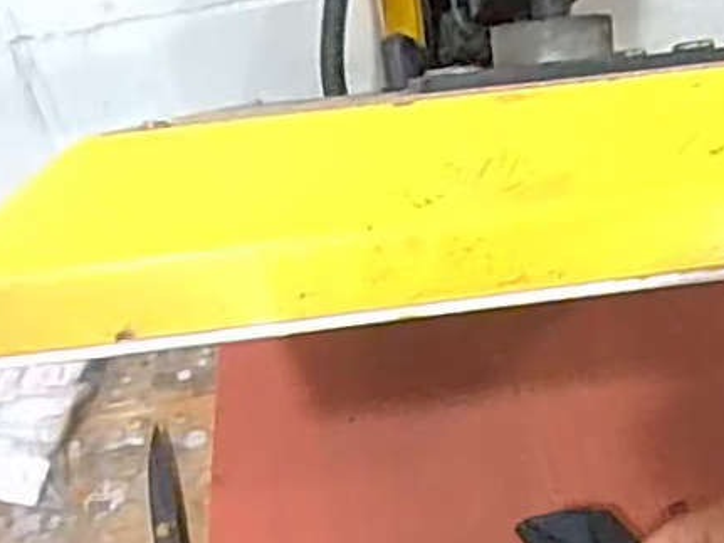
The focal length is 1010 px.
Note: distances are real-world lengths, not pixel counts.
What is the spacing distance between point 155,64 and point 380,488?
40.2 cm

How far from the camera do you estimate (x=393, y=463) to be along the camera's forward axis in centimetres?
52.3

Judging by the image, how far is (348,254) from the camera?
9.77 inches

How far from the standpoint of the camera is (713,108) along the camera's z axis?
0.264 metres

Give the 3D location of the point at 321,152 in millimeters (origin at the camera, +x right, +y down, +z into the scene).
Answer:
(-9, -29, 263)

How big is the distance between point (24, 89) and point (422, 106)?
0.570 meters

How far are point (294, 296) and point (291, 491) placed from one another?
0.281 m

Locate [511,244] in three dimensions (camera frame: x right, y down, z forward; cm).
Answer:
(3.7, -0.6, 24.9)

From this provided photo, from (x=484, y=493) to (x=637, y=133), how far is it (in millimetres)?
288

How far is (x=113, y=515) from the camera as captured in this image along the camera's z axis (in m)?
0.713

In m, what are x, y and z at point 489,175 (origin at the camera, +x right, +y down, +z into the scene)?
(0.032, -0.024, 0.256)

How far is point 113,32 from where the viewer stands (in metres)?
0.765

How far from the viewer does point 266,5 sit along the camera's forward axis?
2.520 feet

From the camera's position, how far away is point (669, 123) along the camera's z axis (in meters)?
0.261

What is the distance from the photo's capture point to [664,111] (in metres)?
0.264

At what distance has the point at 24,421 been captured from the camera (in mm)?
767
